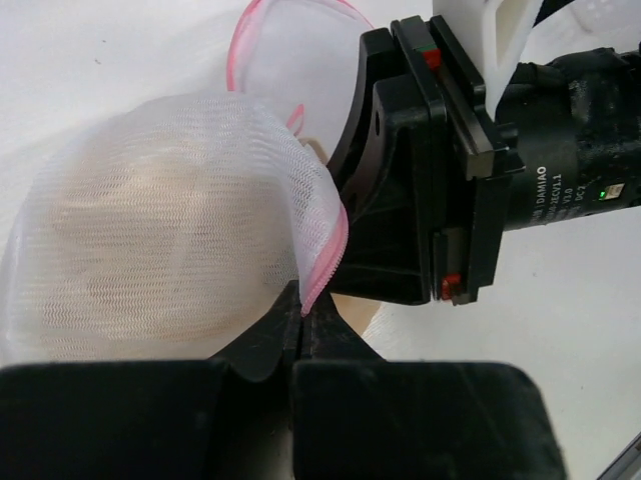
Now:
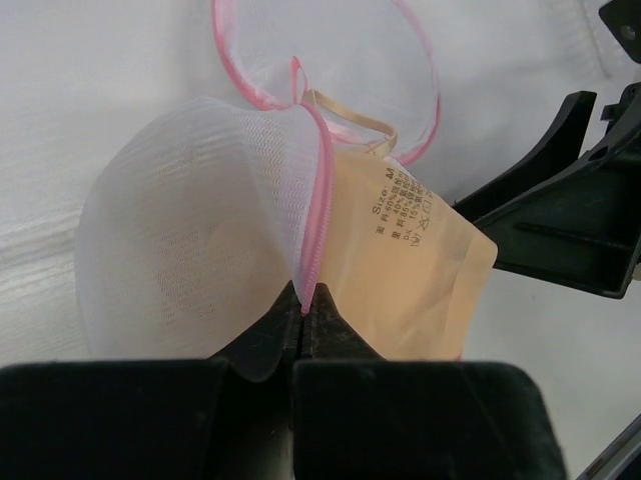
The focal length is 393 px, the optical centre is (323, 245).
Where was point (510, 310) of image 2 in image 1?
[508, 290]
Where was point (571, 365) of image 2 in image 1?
[592, 337]
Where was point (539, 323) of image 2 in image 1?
[545, 299]
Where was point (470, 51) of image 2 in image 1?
hidden
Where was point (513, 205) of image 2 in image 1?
moved
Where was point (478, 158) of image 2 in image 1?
hidden
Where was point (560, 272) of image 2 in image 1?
moved
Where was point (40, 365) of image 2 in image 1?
on the gripper
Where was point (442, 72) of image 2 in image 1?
hidden
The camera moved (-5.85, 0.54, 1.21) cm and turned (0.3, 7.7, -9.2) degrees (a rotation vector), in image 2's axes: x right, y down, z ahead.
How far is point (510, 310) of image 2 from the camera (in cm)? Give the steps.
Same point in image 1: (508, 290)
Lens distortion: small
With the camera's turn undone = (508, 290) rotated by (-0.3, -7.7, 9.2) degrees = (438, 313)
Parallax in x = 438 - 510 = -72 px
Pixels from centre = 438 - 323 = 115 px
Depth = (focal length × move right - pixels from centre × move ahead) / parallax = (393 × (-5.85) - 115 × 1.21) / (-72) = (-2299.05 - 139.15) / (-72) = -2438.2 / (-72) = 33.9 cm
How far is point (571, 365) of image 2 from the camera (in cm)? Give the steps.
Same point in image 1: (592, 337)
Lens distortion: small
With the camera's turn undone = (592, 337) rotated by (-0.3, -7.7, 9.2) degrees = (505, 367)
Parallax in x = 505 - 571 = -66 px
Pixels from centre = 505 - 323 = 182 px
Depth = (focal length × move right - pixels from centre × move ahead) / parallax = (393 × (-5.85) - 182 × 1.21) / (-66) = (-2299.05 - 220.22) / (-66) = -2519.27 / (-66) = 38.2 cm
